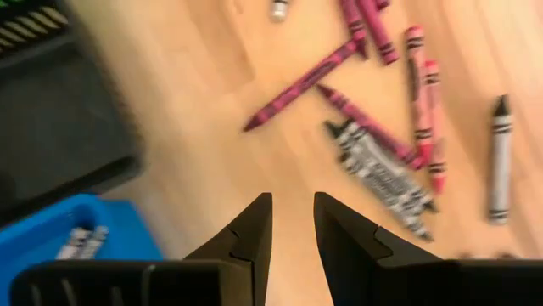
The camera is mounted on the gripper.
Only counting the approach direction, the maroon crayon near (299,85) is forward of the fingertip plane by three inches.
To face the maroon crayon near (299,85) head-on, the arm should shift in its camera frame up.
